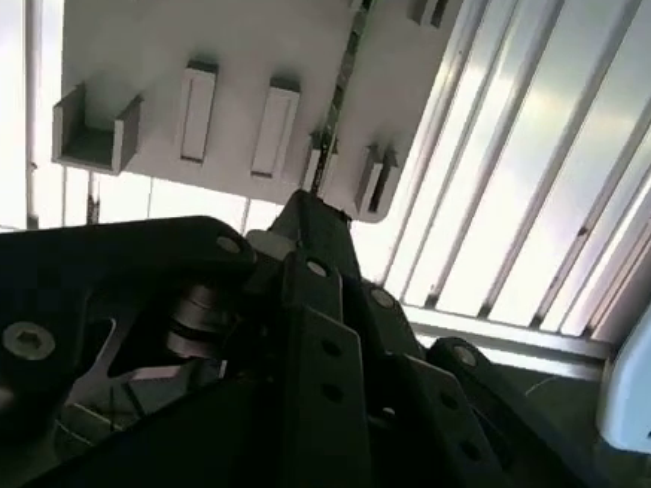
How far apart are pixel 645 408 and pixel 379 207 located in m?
0.245

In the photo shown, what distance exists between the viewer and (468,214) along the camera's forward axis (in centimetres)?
39.3

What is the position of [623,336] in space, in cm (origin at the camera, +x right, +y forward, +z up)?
(21.5, 44.4, -6.8)

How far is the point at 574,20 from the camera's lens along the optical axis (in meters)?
0.337

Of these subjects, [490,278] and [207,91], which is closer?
[207,91]

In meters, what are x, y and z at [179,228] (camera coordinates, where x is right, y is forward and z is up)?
(-0.027, 0.107, 0.003)

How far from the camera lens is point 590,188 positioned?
38.7cm

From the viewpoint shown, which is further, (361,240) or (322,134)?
(361,240)

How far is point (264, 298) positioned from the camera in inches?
4.38

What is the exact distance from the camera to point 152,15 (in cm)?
31.3

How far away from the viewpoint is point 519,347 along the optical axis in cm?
44.9

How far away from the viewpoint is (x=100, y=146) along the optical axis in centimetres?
32.8

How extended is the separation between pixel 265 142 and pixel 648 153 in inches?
9.20

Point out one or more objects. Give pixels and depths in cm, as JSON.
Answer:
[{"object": "tray", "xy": [248, 12], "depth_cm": 31.5}]

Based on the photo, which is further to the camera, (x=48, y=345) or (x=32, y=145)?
(x=32, y=145)

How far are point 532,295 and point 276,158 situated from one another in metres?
0.209

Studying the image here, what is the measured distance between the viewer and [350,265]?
14.1cm

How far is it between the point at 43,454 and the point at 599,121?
0.370 m
